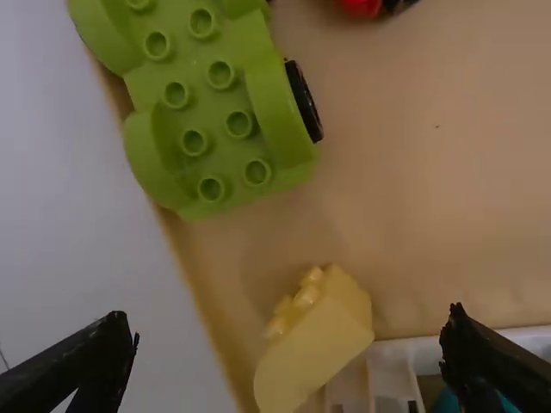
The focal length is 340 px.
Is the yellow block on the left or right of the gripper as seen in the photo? Right.
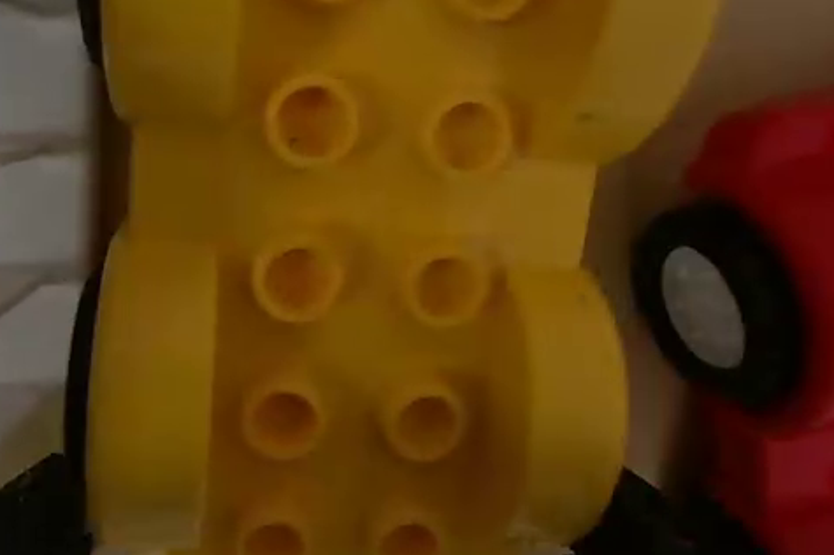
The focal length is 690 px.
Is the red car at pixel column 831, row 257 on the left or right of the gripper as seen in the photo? Right.
